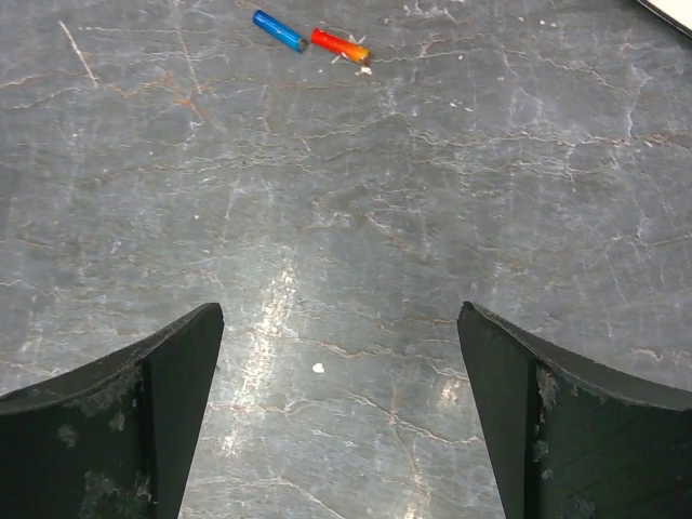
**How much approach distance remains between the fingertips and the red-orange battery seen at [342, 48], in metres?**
Something like 0.211 metres.

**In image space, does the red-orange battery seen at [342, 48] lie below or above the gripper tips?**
In the photo, the red-orange battery seen at [342, 48] is above the gripper tips.

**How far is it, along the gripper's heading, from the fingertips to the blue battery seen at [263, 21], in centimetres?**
23.7 centimetres forward.

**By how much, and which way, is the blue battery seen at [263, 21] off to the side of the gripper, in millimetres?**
Should be 52 millimetres left.

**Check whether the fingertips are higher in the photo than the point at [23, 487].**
Yes.

